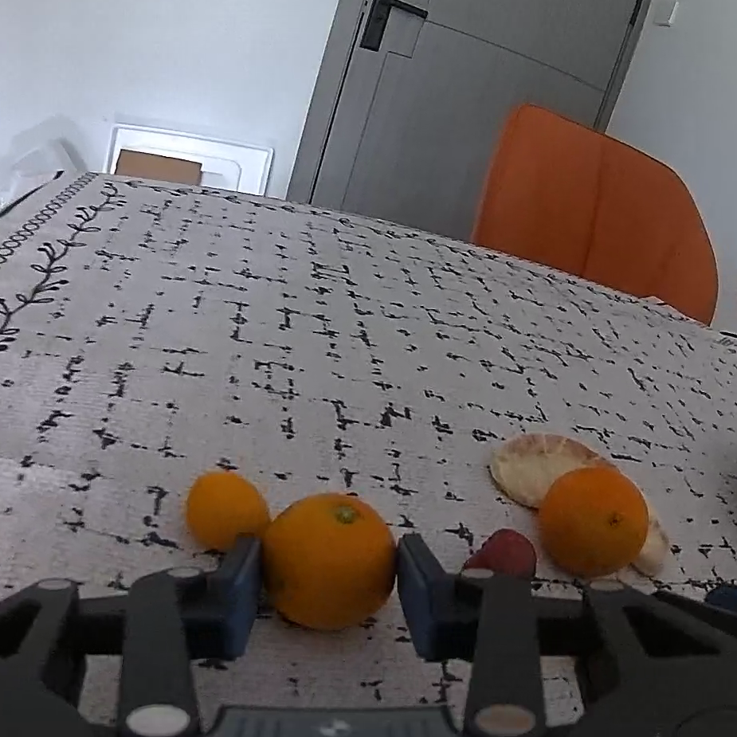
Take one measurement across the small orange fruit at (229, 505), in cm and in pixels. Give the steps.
True size ~ 2.4 cm
Endpoints: (186, 523), (260, 494)
Size in the image = sqrt((260 - 186)**2 + (523 - 494)**2) = 79 px
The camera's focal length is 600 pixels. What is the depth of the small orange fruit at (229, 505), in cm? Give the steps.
Distance = focal length * true size / size in the image = 600 * 2.4 / 79 = 18.2 cm
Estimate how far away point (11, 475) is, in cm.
17.0
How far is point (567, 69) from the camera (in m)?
1.46
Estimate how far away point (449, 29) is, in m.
1.38
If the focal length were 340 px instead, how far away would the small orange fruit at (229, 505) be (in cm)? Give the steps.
Distance = focal length * true size / size in the image = 340 * 2.4 / 79 = 10.3 cm
